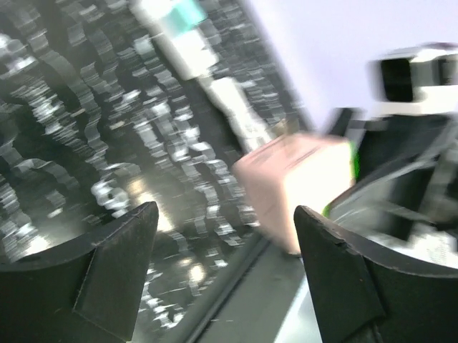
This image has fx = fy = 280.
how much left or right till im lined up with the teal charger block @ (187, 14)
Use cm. left by 6.6
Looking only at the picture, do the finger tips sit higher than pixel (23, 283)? yes
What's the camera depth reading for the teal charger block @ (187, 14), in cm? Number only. 42.4
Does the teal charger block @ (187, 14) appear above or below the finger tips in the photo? above
